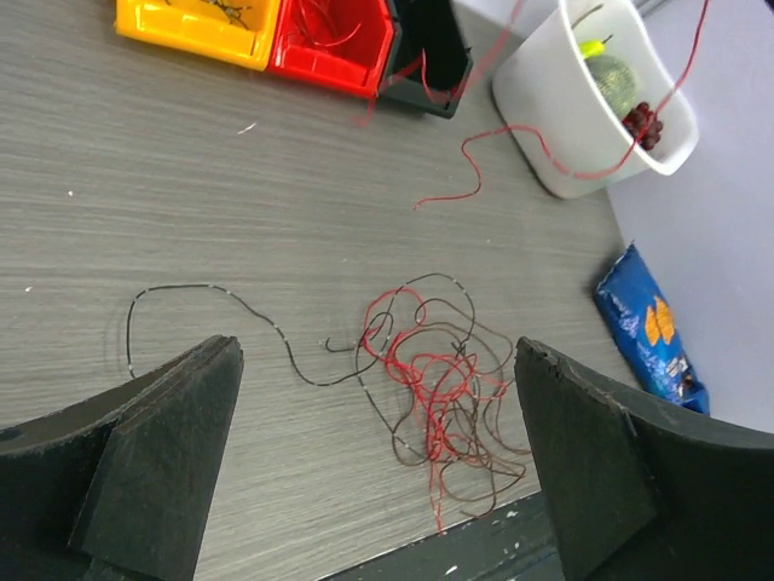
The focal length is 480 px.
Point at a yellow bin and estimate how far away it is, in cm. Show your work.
Location: (232, 30)
Edge pixels: (123, 35), (273, 35)
Apparent size = 273 − 123 = 150 px
True size ≈ 11.6 cm
Depth = focal length × true size ÷ apparent size = 480 × 11.6 ÷ 150 = 37.1 cm
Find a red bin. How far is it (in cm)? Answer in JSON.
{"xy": [331, 42], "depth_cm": 51.7}
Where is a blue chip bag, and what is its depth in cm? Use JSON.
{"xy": [633, 305], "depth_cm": 68.4}
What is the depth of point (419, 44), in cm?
59.7
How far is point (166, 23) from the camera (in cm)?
36.1
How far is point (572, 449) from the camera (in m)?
0.105
